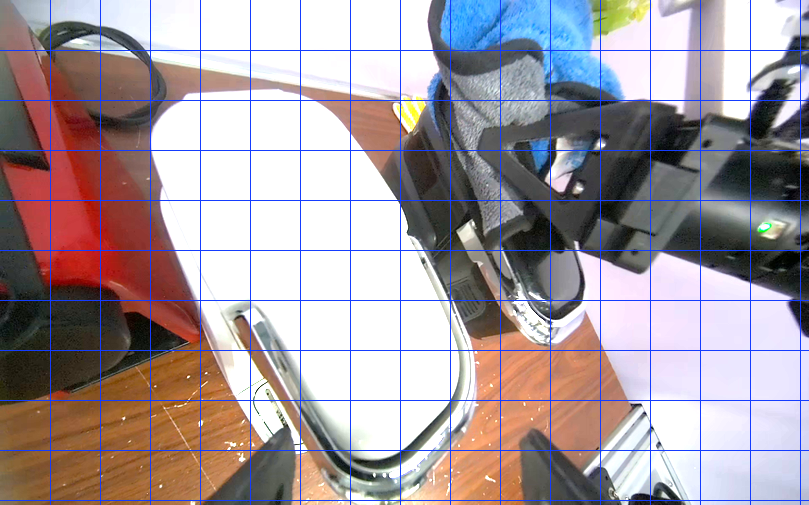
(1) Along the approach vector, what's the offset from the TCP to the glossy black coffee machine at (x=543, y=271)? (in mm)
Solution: About 120 mm.
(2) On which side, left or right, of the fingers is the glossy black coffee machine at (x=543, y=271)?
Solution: I'd say right.
